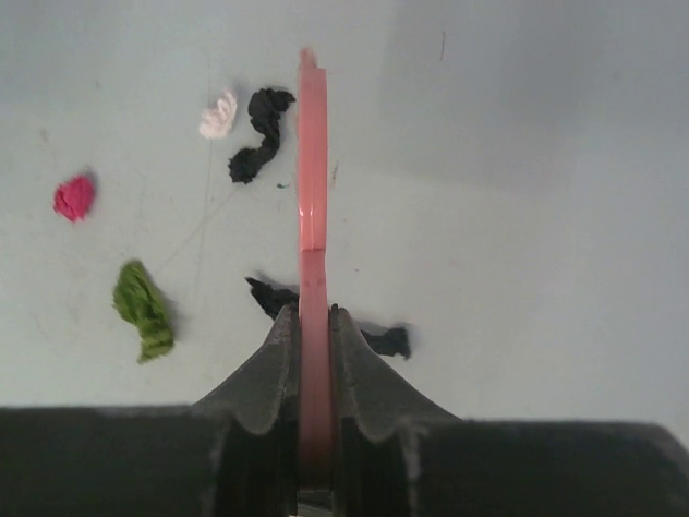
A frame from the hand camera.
Find the distance between the point at (104, 333) and the camera.
(A) 424 mm
(B) 199 mm
(A)
What's the 3D distance the point at (295, 243) to the point at (104, 333)?
(A) 797 mm
(B) 398 mm
(C) 199 mm
(D) 1594 mm
(C)
180 mm: is the point at (198, 108) farther than that from the camera?
(A) No
(B) Yes
(B)
Give me the range from the camera to the point at (522, 272).
(A) 155 mm
(B) 392 mm
(C) 247 mm
(B)
I want to know how far the point at (347, 137) is from the camera.
(A) 816 mm
(B) 203 mm
(C) 407 mm
(D) 1637 mm
(C)
Please tell me the depth of the point at (672, 124) as seen from the camera.
(A) 244 mm
(B) 384 mm
(C) 98 mm
(D) 155 mm
(B)
